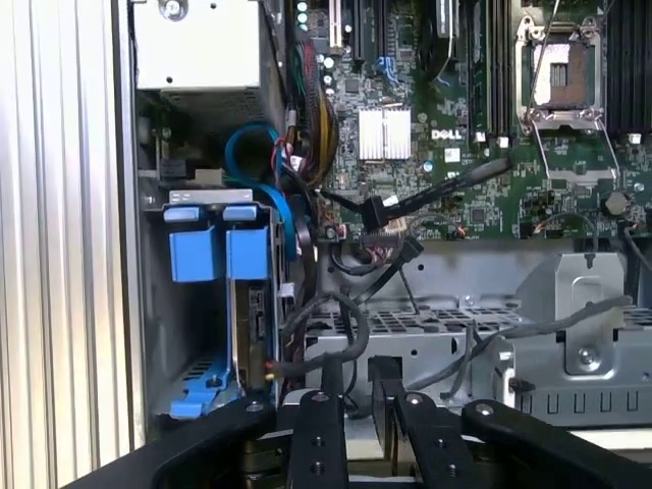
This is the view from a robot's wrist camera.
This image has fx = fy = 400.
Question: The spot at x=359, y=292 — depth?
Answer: Maybe 35.8 centimeters.

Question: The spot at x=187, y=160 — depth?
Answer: Maybe 25.3 centimeters.

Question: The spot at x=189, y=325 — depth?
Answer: Maybe 28.6 centimeters.

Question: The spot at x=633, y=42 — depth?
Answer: Maybe 34.2 centimeters.

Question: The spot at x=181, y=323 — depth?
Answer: Maybe 27.1 centimeters.

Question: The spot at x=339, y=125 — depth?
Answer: Maybe 34.5 centimeters.

